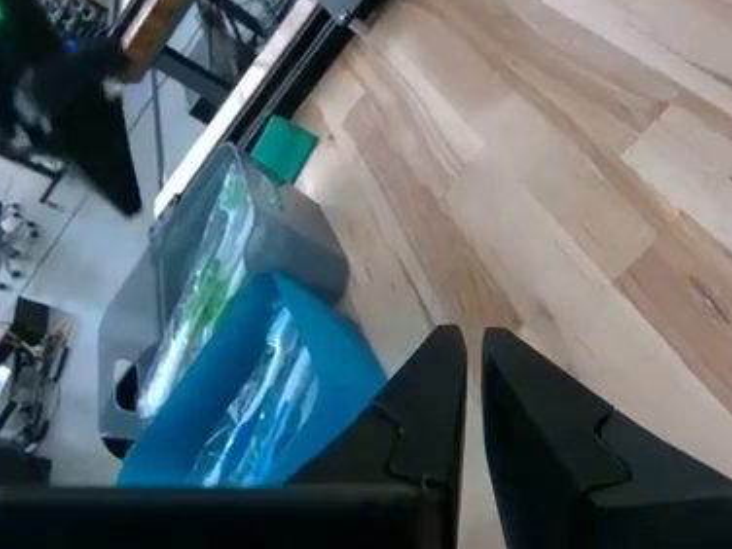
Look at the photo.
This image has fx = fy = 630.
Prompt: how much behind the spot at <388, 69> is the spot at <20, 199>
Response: About 182.7 inches

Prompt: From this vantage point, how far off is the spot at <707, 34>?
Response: About 11.3 inches

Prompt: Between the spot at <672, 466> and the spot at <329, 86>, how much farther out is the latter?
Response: About 21.1 inches

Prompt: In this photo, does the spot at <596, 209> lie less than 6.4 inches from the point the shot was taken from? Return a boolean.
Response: False

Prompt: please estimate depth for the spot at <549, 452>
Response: About 2.6 inches

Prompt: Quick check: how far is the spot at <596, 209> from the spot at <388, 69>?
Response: About 10.9 inches

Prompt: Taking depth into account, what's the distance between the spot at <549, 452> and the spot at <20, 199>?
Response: About 228.6 inches

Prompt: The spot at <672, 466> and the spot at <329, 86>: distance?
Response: About 22.6 inches

